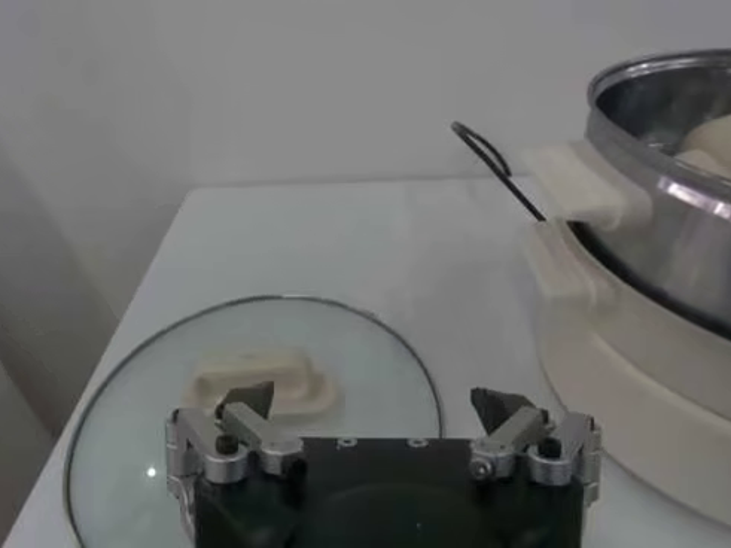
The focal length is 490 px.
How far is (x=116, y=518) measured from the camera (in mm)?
314

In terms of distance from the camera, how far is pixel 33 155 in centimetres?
63.2

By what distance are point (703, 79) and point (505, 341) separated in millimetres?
258

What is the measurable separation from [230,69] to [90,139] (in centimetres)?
21.2

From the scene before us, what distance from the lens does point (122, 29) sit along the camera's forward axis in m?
0.555

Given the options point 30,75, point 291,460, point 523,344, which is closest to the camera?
point 291,460

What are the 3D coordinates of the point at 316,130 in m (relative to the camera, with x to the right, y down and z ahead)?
(-0.065, -0.190, 0.647)

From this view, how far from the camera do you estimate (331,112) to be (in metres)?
0.635

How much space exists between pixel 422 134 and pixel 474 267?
21.9 centimetres

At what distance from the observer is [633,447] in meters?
0.333

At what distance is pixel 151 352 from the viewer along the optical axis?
429 mm

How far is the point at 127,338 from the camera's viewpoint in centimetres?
44.8

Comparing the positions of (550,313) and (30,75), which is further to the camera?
(30,75)

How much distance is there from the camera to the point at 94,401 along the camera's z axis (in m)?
0.384

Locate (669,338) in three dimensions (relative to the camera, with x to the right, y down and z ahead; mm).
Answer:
(171, 36, 279)

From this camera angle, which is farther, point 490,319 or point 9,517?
point 9,517

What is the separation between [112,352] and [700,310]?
17.34 inches
